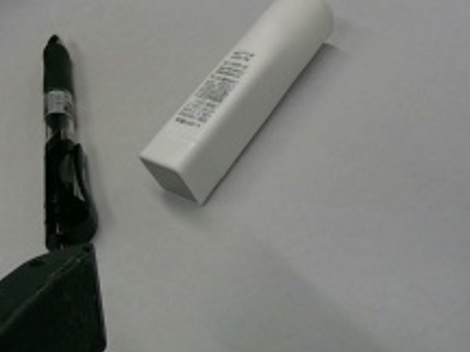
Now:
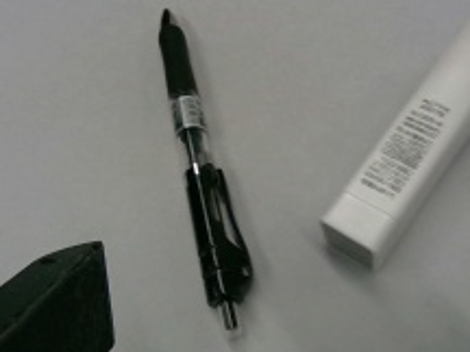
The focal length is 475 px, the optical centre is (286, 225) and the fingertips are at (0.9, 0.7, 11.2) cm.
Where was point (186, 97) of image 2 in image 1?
[55, 92]
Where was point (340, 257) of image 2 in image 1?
[174, 198]
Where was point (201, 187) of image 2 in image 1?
[55, 156]
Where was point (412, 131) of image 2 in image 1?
[222, 76]
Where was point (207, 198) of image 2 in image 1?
[59, 163]
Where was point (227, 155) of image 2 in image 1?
[91, 136]
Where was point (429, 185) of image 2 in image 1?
[250, 125]
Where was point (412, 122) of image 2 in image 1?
[223, 70]
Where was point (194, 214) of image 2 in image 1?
[47, 177]
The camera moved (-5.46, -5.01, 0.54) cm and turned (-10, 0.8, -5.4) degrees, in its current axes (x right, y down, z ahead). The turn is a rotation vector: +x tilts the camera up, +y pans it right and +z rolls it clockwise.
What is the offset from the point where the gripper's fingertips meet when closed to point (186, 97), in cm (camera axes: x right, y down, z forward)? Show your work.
In image 1: (55, 92)
Lens distortion: small
With the camera's turn undone = (55, 92) rotated by (10, -0.8, 5.4) degrees = (48, -28)
Shift in x = 48 − 186 = -138 px
Pixels from centre = 48 − 286 = -238 px
Depth = (focal length × move right − pixels from centre × move ahead) ÷ shift = (475 × (-5.46) − (-238) × 0.54) ÷ (-138) = (-2593.5 − (-128.52)) ÷ (-138) = -2464.98 ÷ (-138) = 17.9 cm
Right of the camera = (x − centre x) × depth ÷ focal length = (186 − 286) × 17.9 ÷ 475 = -3.8 cm
Down from the camera = (y − centre y) × depth ÷ focal length = (97 − 225) × 17.9 ÷ 475 = -4.8 cm
From the fingertips = (right, down, depth) − fingertips = (-3.8, -4.8, 17.9) − (0.9, 0.7, 11.2) = (-4.7, -5.5, 6.7) cm
Between the fingers? no
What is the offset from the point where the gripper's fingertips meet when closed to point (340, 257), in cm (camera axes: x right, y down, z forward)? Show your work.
In image 1: (174, 198)
Lens distortion: small
With the camera's turn undone = (174, 198) rotated by (10, -0.8, 5.4) degrees = (171, 102)
Shift in x = 171 − 340 = -169 px
Pixels from centre = 171 − 286 = -115 px
Depth = (focal length × move right − pixels from centre × move ahead) ÷ shift = (475 × (-5.46) − (-115) × 0.54) ÷ (-169) = (-2593.5 − (-62.1)) ÷ (-169) = -2531.4 ÷ (-169) = 15.0 cm
Right of the camera = (x − centre x) × depth ÷ focal length = (340 − 286) × 15.0 ÷ 475 = 1.7 cm
Down from the camera = (y − centre y) × depth ÷ focal length = (257 − 225) × 15.0 ÷ 475 = 1.0 cm
From the fingertips = (right, down, depth) − fingertips = (1.7, 1.0, 15.0) − (0.9, 0.7, 11.2) = (0.8, 0.3, 3.8) cm
Between the fingers? no
